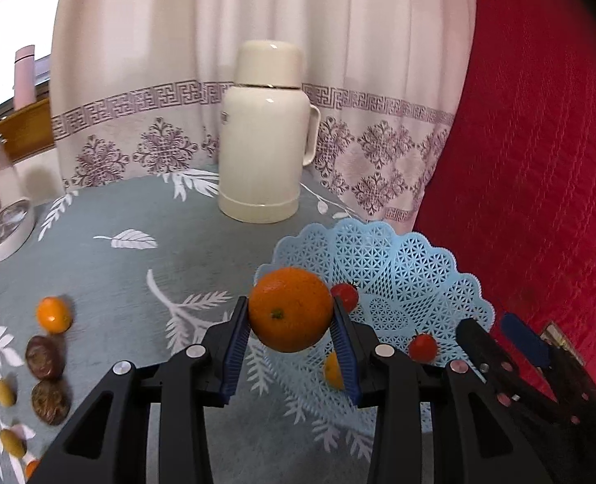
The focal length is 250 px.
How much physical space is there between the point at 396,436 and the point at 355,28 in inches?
29.19

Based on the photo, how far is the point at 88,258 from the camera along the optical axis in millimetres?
236

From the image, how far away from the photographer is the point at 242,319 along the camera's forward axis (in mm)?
99

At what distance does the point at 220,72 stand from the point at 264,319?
53.2 centimetres

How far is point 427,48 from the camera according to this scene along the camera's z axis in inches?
21.72

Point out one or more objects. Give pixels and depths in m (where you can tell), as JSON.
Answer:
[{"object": "grey leaf-print tablecloth", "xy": [126, 267], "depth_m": 0.238}, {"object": "blue lattice basket", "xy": [393, 259], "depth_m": 0.267}, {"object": "small tangerine", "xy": [53, 314]}]

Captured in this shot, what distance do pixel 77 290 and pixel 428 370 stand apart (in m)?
0.318

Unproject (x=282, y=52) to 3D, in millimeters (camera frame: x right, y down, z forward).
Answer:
(-16, -228, 242)

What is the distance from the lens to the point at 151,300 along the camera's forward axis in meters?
0.212

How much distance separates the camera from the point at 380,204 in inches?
31.09

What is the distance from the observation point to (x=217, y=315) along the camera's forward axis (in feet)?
0.707

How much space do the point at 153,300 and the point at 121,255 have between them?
3.57 inches

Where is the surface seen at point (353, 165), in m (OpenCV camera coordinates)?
(0.167, -0.231, 0.727)

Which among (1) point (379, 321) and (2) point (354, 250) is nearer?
(1) point (379, 321)

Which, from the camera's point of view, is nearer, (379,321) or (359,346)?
(359,346)

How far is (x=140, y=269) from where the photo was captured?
0.240m

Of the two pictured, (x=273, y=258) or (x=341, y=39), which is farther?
(x=341, y=39)

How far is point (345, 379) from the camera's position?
3.10 inches
